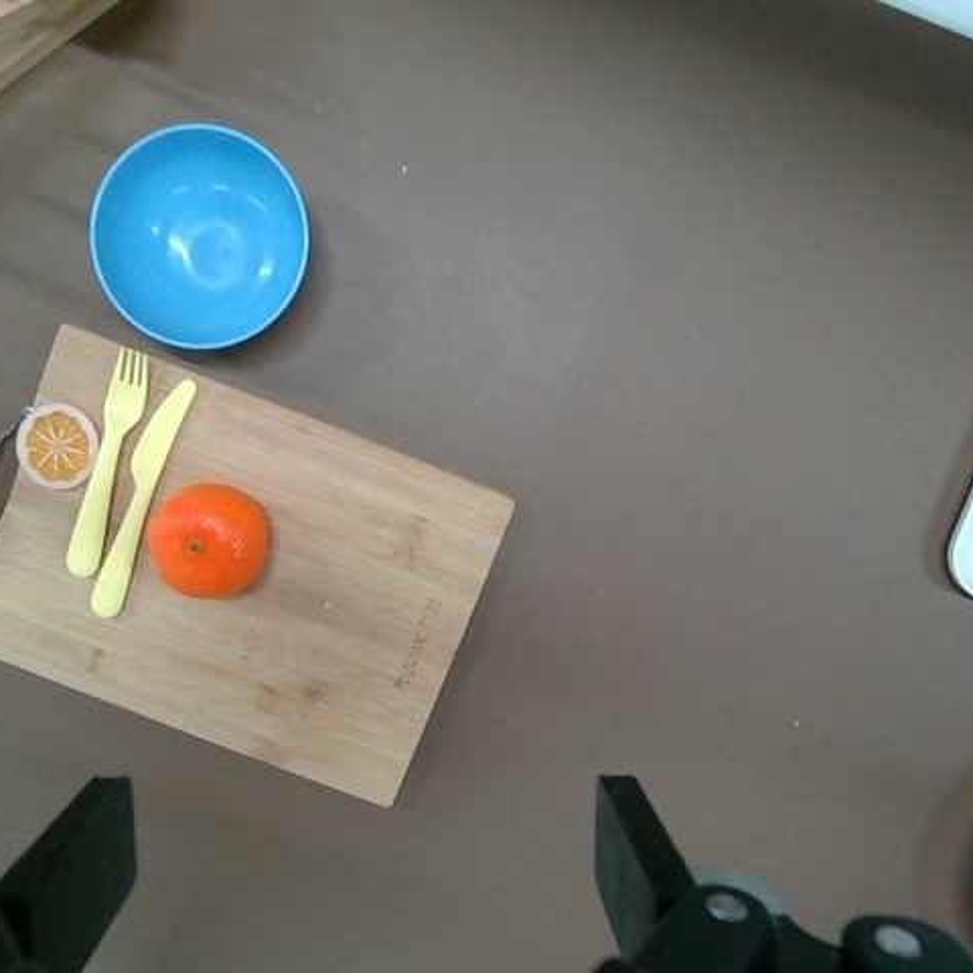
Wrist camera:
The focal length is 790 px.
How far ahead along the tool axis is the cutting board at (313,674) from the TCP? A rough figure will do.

15 inches

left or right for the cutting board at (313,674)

left

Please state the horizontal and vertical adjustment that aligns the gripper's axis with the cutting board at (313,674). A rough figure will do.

left by 2 inches, down by 4 inches

